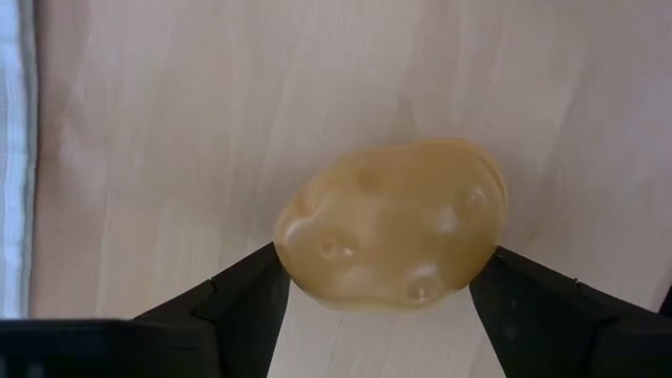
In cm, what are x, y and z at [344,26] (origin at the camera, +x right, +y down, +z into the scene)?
(0.2, -4.7, 9.6)

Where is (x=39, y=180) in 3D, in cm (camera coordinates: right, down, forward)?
(-10.3, -0.4, 11.6)

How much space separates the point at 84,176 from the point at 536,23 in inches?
5.76

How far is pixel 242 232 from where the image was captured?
4.33 inches

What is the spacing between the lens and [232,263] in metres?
0.110

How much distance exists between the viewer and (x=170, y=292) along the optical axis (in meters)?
0.117

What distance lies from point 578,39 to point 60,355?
122 mm

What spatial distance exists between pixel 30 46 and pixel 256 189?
0.082m

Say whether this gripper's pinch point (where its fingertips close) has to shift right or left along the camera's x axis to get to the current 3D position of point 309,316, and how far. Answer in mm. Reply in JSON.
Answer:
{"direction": "left", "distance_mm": 20}

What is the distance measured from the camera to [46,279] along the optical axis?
0.122 meters

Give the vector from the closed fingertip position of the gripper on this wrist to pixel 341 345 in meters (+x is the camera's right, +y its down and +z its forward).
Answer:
(-0.009, 0.032, 0.003)

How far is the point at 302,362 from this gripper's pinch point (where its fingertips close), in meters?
0.045

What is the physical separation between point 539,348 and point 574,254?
0.132ft

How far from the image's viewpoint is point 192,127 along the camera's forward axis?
0.107 meters

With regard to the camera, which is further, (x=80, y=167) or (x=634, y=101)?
(x=80, y=167)

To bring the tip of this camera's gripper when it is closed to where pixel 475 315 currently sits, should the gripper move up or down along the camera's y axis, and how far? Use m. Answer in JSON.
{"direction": "down", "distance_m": 0.019}

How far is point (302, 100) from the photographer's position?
10.1 cm

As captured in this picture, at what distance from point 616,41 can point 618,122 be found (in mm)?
21

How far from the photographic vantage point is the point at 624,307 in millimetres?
61

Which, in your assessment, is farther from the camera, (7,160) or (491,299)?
(7,160)

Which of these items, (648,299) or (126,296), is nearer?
(648,299)

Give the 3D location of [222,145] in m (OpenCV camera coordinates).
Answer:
(-0.037, -0.015, 0.106)

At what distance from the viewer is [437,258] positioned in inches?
3.22

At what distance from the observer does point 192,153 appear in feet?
0.355

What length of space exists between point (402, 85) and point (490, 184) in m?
0.037
